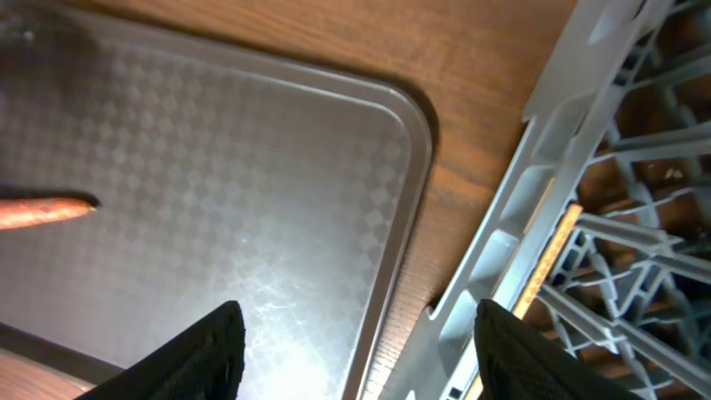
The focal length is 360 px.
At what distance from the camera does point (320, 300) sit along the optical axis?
0.281 m

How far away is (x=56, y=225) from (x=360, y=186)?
27.1 cm

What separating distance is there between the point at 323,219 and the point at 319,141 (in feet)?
0.196

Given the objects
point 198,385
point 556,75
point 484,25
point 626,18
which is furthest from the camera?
point 484,25

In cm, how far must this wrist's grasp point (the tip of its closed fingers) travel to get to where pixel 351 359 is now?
20.4

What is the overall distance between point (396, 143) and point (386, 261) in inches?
3.48

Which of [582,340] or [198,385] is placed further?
[582,340]

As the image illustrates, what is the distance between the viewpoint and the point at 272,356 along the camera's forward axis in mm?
290

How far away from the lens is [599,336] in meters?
0.173

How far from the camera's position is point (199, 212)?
11.56 inches

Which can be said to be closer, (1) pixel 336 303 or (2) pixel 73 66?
(1) pixel 336 303

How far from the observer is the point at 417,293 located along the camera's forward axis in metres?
0.274

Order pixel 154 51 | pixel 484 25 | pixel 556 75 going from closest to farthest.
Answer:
pixel 556 75 → pixel 484 25 → pixel 154 51

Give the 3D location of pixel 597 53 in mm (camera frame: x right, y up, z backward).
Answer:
(126, 74, -183)

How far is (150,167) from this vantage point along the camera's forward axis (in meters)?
0.298

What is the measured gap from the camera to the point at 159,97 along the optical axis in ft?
0.966

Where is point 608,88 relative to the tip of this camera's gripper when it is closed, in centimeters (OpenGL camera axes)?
(11.5, 8.4, -6.5)

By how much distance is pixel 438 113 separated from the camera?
267 mm

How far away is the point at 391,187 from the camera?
27.0 centimetres

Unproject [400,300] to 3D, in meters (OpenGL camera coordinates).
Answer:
(0.037, -0.078, -0.275)

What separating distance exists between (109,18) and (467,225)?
0.334 metres

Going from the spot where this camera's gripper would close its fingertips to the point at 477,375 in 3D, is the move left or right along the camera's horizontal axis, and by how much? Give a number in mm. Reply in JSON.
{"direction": "right", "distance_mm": 61}

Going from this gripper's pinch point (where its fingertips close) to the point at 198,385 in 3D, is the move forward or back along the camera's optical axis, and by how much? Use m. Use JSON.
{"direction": "back", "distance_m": 0.024}

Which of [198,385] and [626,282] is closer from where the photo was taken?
[198,385]

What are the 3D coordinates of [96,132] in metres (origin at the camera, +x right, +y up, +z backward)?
(-0.218, 0.055, -0.304)

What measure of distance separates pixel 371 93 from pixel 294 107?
0.198ft

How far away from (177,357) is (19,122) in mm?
373
